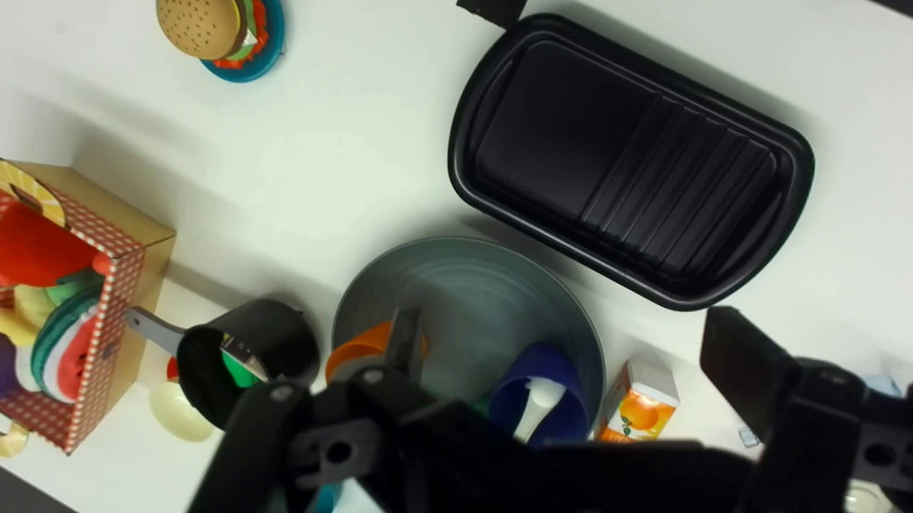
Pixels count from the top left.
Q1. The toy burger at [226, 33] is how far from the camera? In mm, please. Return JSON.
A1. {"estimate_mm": 422}

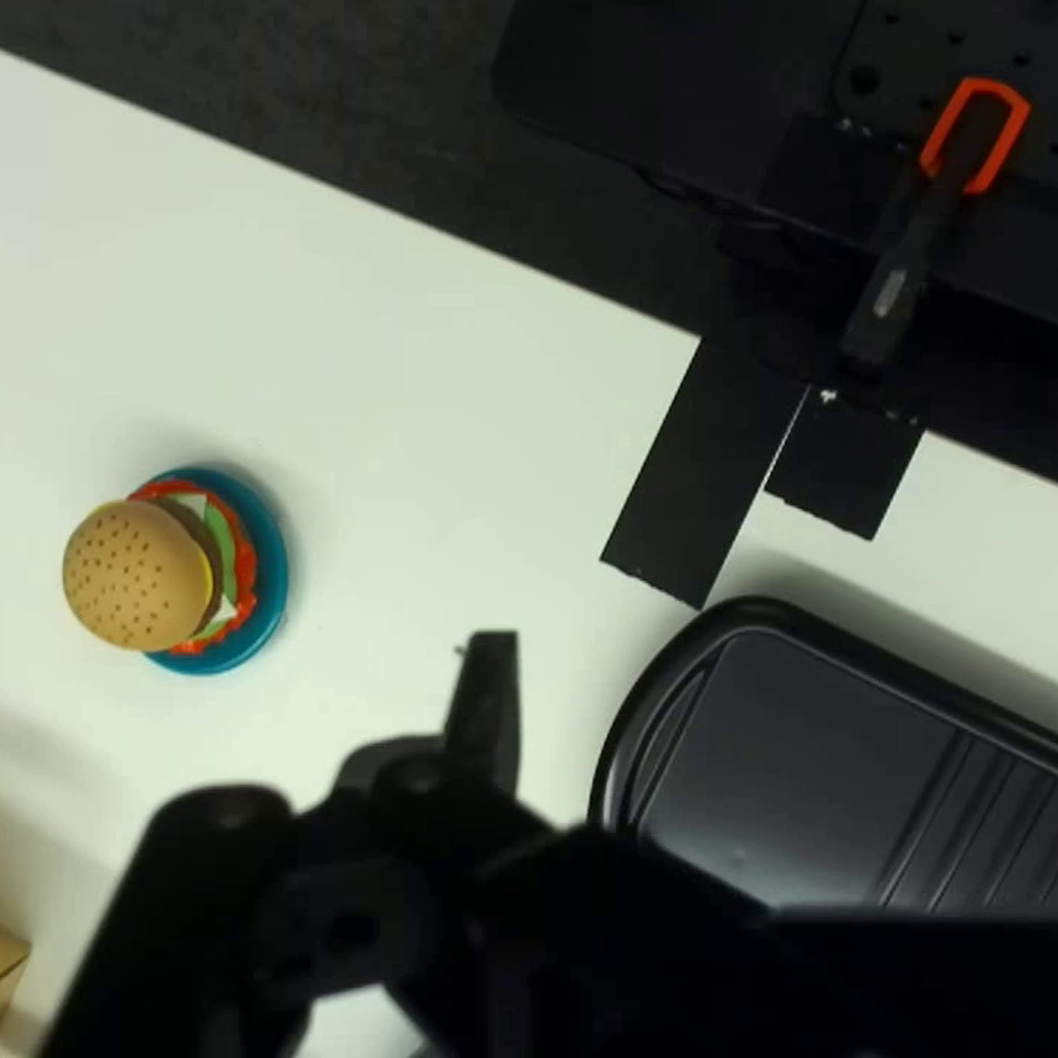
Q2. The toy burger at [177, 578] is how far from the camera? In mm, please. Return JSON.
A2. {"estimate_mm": 473}

